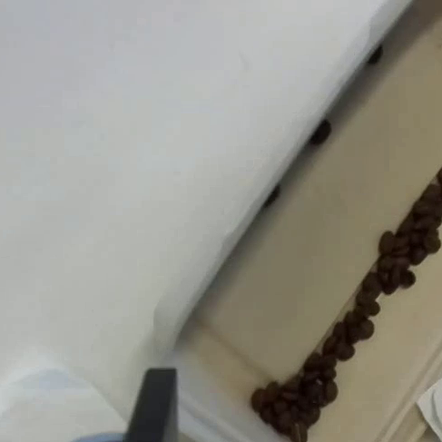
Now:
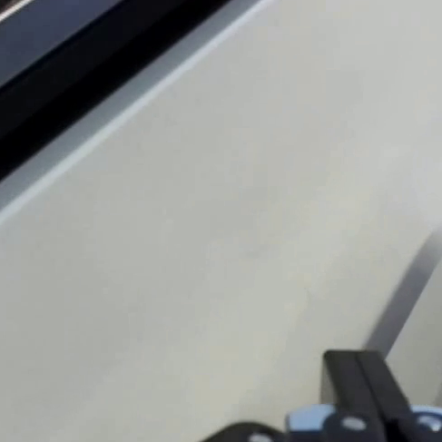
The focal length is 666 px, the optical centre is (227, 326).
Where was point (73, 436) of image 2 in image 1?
[4, 162]
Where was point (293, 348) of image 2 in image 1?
[229, 114]
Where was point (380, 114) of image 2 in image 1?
out of view
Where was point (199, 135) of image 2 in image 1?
out of view
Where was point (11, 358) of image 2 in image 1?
out of view
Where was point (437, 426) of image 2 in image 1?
on the gripper
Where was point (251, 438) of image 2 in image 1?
on the gripper
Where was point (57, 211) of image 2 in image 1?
out of view
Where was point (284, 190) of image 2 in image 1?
out of view
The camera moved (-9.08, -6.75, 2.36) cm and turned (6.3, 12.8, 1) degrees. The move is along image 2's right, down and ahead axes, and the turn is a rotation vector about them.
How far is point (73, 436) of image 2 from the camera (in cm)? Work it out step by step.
In image 1: (4, 162)
Lens distortion: small
With the camera's turn undone = (4, 162) rotated by (-6.3, -12.8, -1) degrees = (-173, 230)
Disparity in x = -173 − 73 = -246 px
Pixels from centre = -173 − 227 = -400 px
Depth = (focal length × move right − pixels from centre × move ahead) ÷ disparity = (666 × (-9.08) − (-400) × 2.36) ÷ (-246) = (-6047.28 − (-944)) ÷ (-246) = -5103.28 ÷ (-246) = 20.7 cm
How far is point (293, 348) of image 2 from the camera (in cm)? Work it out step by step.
In image 1: (229, 114)
Lens distortion: small
With the camera's turn undone = (229, 114) rotated by (-6.3, -12.8, -1) degrees = (77, 190)
Disparity in x = 77 − 293 = -216 px
Pixels from centre = 77 − 227 = -150 px
Depth = (focal length × move right − pixels from centre × move ahead) ÷ disparity = (666 × (-9.08) − (-150) × 2.36) ÷ (-216) = (-6047.28 − (-354)) ÷ (-216) = -5693.28 ÷ (-216) = 26.4 cm
